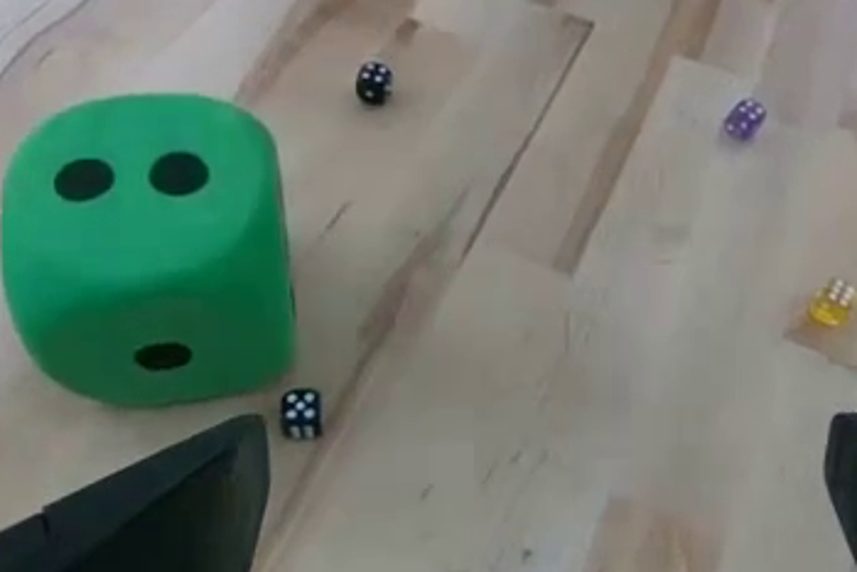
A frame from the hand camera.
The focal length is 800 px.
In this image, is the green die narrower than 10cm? Yes.
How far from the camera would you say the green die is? About 22.4cm.
